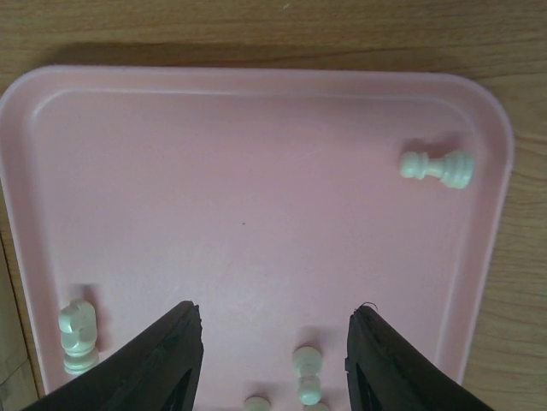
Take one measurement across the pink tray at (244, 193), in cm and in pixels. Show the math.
Real span ~ 22.3 cm
Edges: (14, 237), (492, 243)
Apparent span = sqrt((492 - 14)**2 + (243 - 237)**2) = 478 px
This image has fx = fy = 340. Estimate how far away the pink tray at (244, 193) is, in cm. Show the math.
Depth = focal length * real span / apparent span = 340 * 22.3 / 478 = 15.9 cm
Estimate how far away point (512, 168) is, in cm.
14.9
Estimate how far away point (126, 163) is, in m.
0.152
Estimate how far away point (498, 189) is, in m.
0.146
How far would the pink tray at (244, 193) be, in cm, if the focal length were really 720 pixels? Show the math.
Depth = focal length * real span / apparent span = 720 * 22.3 / 478 = 33.6 cm
